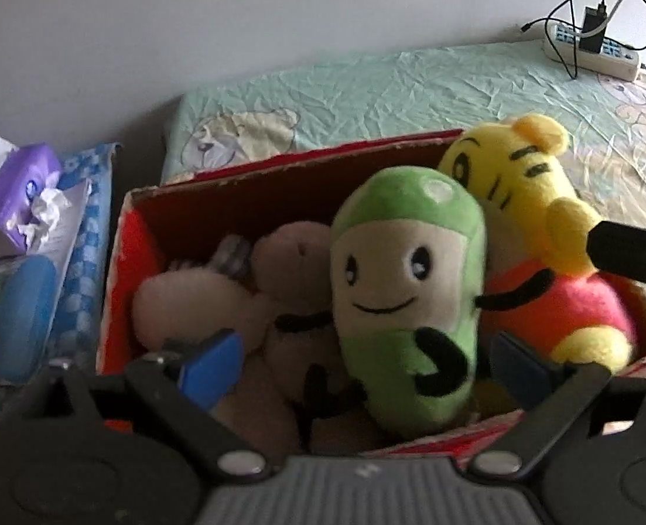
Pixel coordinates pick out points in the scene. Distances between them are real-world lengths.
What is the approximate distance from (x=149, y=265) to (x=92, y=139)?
1.583ft

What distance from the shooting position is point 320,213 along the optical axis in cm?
31.1

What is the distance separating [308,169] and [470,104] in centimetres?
33.8

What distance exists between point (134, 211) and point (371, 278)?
182 millimetres

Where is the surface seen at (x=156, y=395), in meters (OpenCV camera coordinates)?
(-0.035, 0.027, 0.082)

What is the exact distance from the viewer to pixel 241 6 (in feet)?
1.72

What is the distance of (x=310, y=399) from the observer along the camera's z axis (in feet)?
0.69

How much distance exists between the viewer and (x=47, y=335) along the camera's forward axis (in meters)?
0.38

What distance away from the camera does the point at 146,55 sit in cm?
55.4

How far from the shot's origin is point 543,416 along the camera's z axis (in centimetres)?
7.1

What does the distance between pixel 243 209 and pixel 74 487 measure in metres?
0.26

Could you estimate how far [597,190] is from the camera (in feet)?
1.31

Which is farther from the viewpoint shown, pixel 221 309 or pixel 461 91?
pixel 461 91

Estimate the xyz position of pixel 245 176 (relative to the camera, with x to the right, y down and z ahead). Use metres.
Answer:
(-0.051, -0.055, 0.279)

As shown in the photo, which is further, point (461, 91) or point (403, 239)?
point (461, 91)

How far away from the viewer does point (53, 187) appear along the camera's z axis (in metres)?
0.52

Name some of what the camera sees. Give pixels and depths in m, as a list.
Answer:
- power strip (612, 65): 0.516 m
- green bean plush (408, 286): 0.180 m
- purple tissue pack (21, 192): 0.449 m
- red cardboard box (300, 166): 0.278 m
- blue case (24, 315): 0.367 m
- yellow tiger plush (528, 221): 0.200 m

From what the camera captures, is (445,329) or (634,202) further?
(634,202)
